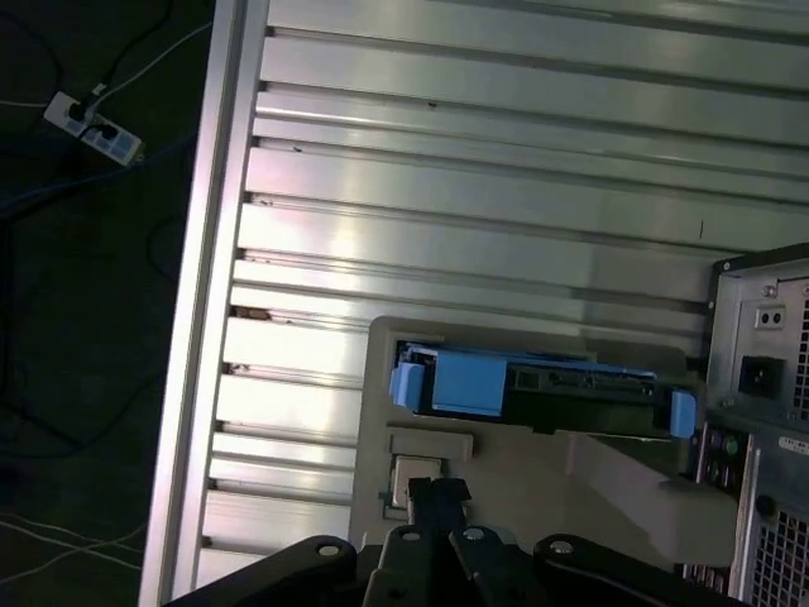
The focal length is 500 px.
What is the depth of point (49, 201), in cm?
116.5
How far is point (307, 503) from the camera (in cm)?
34.4
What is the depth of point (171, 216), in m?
1.174
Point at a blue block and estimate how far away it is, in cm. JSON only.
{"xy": [684, 404], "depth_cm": 18.2}
